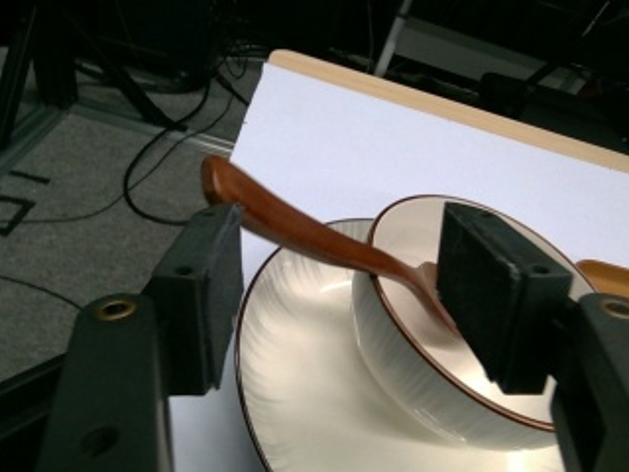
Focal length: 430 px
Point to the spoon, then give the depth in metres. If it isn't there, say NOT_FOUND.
(x=309, y=236), 0.116 m
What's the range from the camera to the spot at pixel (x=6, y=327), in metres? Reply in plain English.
The spot at pixel (x=6, y=327) appears at a camera distance of 0.817 m.
